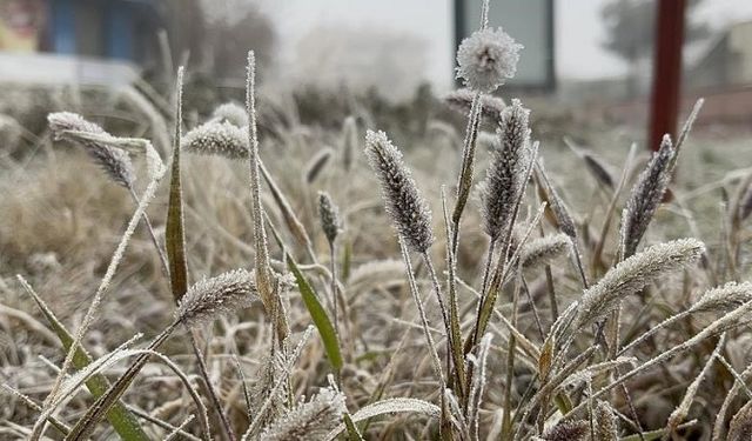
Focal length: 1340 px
more distant of the grass seed head near (505,171) / the slender leaf blade near (317,316): The slender leaf blade.
sensor-to-spot at (666,289) distance: 34.0 inches.
the frozen plant stem near (255,201) depth from viewpoint: 20.7 inches.
farther from viewpoint the green grass blade near (176,214) vs the spot at (494,38): The green grass blade near (176,214).
